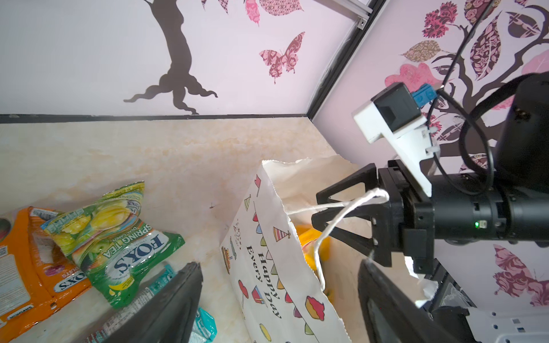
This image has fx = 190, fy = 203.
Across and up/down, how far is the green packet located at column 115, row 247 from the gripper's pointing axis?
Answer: 24.9 centimeters to the left, 15.4 centimeters down
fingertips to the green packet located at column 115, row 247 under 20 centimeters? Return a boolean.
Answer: false
